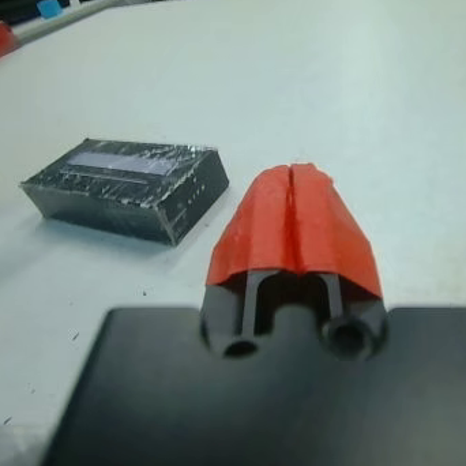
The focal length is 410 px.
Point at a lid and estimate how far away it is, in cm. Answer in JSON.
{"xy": [126, 184], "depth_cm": 22.3}
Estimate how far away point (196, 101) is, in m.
0.369
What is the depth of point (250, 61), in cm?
42.3
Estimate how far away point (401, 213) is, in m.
0.190
